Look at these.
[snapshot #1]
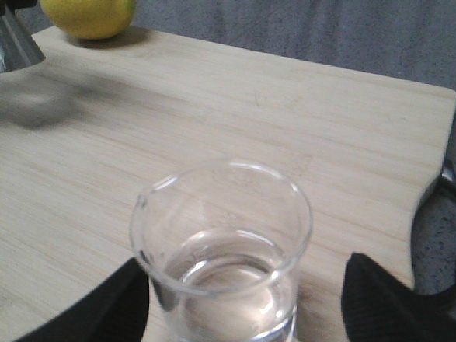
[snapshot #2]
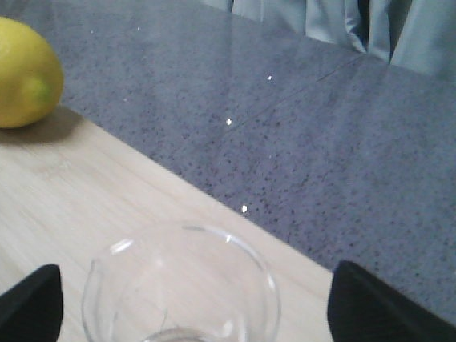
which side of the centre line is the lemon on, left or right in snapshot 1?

Left

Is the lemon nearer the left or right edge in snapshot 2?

Left

